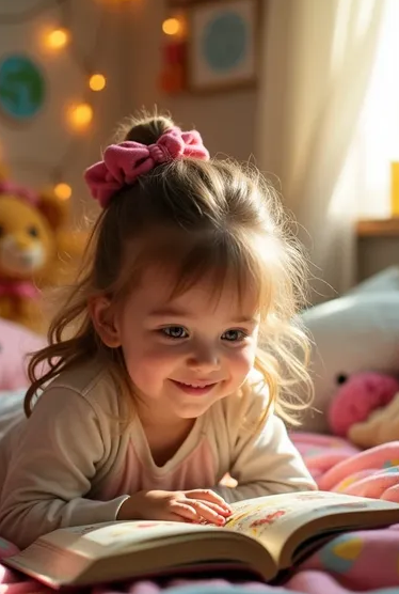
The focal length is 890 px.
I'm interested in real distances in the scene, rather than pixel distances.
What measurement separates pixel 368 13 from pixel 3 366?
121cm

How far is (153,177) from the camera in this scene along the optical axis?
1.13 meters

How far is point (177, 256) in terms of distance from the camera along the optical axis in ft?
3.44

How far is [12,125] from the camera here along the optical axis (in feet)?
8.65

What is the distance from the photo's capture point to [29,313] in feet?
7.81

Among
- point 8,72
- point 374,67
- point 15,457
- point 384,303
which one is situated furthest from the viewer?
point 8,72

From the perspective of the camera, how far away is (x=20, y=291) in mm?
2378

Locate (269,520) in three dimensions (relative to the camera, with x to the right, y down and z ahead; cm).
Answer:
(7, 23, 93)

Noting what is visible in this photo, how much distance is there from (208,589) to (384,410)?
89 centimetres

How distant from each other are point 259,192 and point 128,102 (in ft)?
6.11

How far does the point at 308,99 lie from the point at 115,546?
1672 millimetres

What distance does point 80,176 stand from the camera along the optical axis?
2.81m

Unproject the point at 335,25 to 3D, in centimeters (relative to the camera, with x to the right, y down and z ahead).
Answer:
(33, -67, 222)

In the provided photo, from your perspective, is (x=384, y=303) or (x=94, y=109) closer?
(x=384, y=303)

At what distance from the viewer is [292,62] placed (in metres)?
2.31

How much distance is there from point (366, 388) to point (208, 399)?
0.60 m

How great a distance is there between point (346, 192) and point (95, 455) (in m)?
1.33

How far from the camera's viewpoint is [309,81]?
228 cm

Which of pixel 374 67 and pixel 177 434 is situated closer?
pixel 177 434

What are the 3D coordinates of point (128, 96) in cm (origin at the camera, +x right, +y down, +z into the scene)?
(-23, -66, 295)

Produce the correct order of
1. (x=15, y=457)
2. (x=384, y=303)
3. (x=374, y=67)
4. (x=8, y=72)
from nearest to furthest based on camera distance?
(x=15, y=457), (x=384, y=303), (x=374, y=67), (x=8, y=72)

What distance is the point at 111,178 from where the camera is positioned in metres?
1.19

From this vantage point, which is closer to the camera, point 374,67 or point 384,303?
point 384,303
